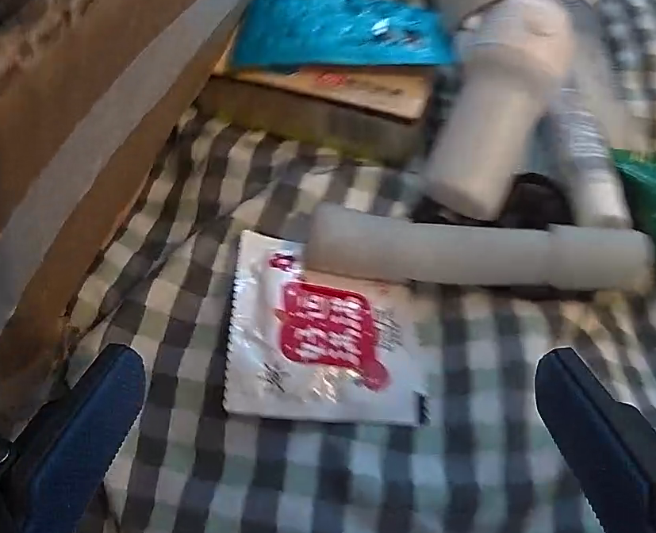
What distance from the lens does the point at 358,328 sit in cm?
16.0

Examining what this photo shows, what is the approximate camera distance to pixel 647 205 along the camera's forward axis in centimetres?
17.1

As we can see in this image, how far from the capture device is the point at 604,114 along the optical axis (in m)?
0.19

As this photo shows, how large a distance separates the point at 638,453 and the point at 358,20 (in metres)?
0.21

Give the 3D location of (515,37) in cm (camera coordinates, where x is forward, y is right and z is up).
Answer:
(16.2, 7.2, 8.6)

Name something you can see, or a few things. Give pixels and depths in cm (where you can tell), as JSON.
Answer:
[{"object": "blue packet", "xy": [342, 35], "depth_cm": 20.3}, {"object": "grey tube", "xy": [477, 253], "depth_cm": 16.7}, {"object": "white hair dryer", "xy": [504, 98], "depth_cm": 16.8}, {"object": "white-and-red sachet", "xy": [322, 336], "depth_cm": 15.7}, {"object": "flat brown carton", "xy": [326, 110], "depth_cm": 19.3}, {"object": "cardboard box", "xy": [72, 114]}]

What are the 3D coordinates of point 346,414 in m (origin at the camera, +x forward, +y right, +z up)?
(0.145, 0.005, -0.045)

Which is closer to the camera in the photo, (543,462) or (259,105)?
(543,462)

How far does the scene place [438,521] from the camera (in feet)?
0.41

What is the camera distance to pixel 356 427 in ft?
0.47

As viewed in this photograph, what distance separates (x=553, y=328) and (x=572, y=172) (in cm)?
6.0

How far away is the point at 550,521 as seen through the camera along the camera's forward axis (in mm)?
124

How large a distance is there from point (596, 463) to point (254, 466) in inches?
3.71

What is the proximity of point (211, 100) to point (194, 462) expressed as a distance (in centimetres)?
15.5

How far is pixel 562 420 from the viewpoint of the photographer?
0.09 m

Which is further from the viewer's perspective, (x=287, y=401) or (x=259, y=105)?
(x=259, y=105)

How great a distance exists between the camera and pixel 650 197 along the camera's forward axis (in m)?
0.17
